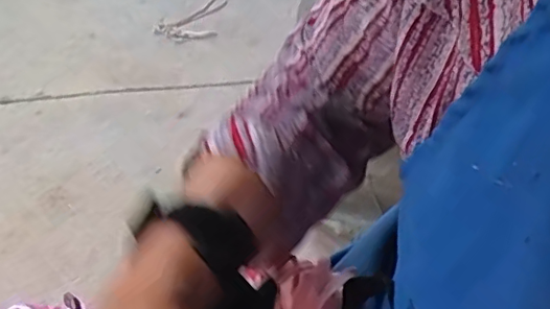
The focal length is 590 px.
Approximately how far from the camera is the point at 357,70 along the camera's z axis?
0.323 metres

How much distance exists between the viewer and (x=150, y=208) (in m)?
1.156

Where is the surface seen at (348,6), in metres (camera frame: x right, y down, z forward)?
(0.039, -0.079, 0.311)

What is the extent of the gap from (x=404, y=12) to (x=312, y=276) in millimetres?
181

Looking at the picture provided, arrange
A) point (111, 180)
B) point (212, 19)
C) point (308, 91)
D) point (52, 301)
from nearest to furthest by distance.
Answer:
point (308, 91) → point (52, 301) → point (111, 180) → point (212, 19)

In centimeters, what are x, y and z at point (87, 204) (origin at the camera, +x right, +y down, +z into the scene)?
(-35.6, 9.5, 112.7)

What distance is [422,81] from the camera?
0.927 feet

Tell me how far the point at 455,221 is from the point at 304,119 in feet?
0.372

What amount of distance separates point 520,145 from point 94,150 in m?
1.126

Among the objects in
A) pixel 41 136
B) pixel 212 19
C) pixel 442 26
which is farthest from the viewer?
pixel 212 19

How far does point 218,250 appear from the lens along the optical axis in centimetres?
28.9

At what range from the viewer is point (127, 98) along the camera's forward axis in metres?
1.367

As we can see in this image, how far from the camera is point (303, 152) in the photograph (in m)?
0.330

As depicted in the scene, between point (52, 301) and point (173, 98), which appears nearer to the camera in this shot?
point (52, 301)

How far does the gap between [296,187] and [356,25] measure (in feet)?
0.306

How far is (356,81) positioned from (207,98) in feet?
3.511

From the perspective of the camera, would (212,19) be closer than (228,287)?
No

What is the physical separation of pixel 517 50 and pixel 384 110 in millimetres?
129

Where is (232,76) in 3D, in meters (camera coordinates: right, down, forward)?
(-0.103, -0.190, 1.436)

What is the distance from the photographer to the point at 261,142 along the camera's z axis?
0.317 m

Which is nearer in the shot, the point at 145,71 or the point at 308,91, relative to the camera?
the point at 308,91

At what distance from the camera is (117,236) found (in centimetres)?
106.6

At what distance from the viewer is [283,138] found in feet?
1.054
